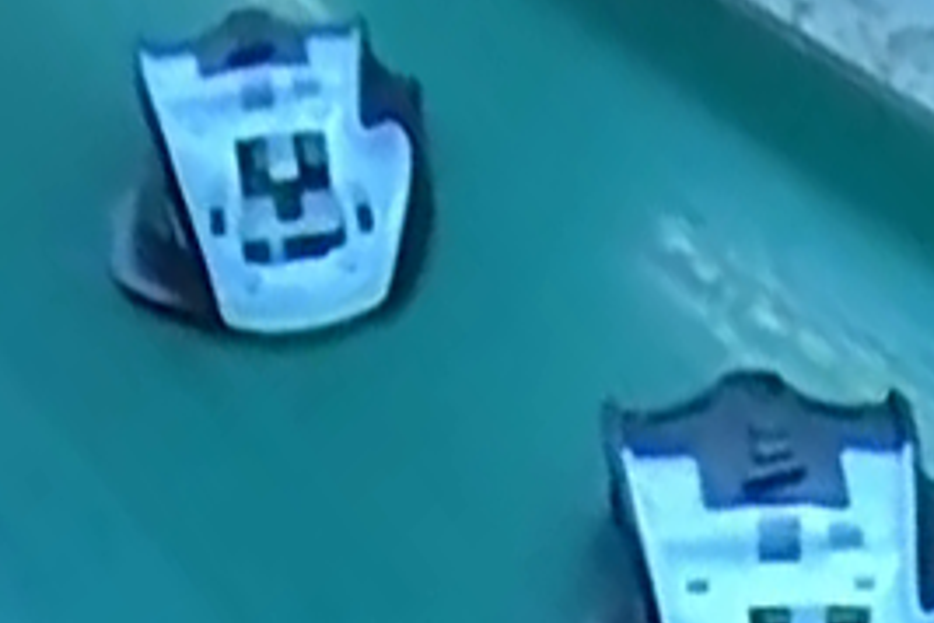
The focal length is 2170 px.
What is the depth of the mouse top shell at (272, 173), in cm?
50.6
